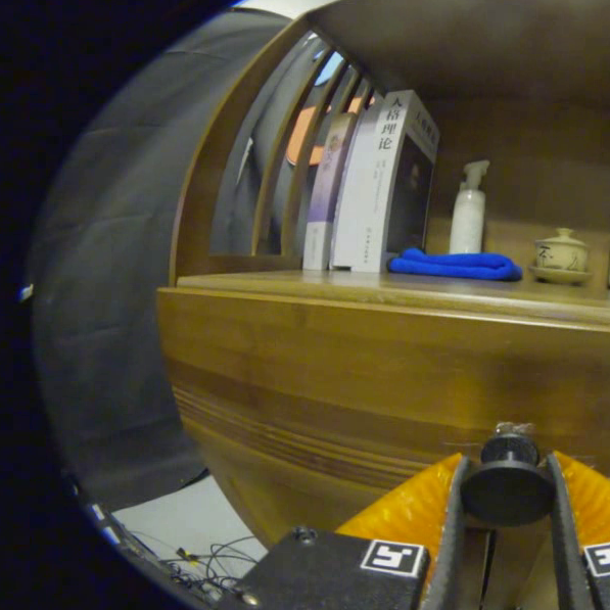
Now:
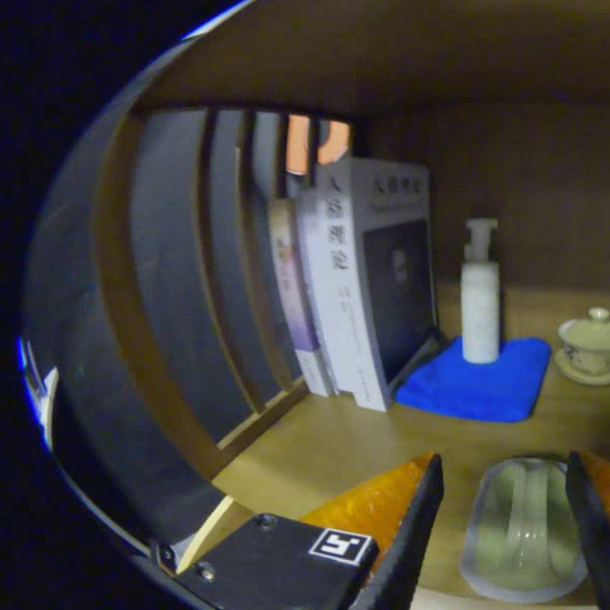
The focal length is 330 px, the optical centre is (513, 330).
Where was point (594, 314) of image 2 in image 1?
[560, 232]
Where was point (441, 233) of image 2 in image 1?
[440, 179]
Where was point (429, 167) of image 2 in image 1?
[440, 130]
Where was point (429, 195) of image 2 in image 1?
[437, 149]
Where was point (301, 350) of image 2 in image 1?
[315, 222]
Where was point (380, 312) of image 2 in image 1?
[397, 194]
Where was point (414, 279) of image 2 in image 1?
[419, 195]
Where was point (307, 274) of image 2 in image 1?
[347, 161]
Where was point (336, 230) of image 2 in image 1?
[390, 126]
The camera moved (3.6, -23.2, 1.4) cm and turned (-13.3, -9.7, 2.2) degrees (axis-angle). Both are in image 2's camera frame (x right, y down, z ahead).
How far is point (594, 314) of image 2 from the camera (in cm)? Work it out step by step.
Match in image 1: (560, 232)
Lens distortion: too large to triangulate
Estimated depth ≈ 36.0 cm
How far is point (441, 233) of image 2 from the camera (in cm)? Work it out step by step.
Match in image 1: (440, 179)
Lens distortion: too large to triangulate
Estimated depth ≈ 38.4 cm
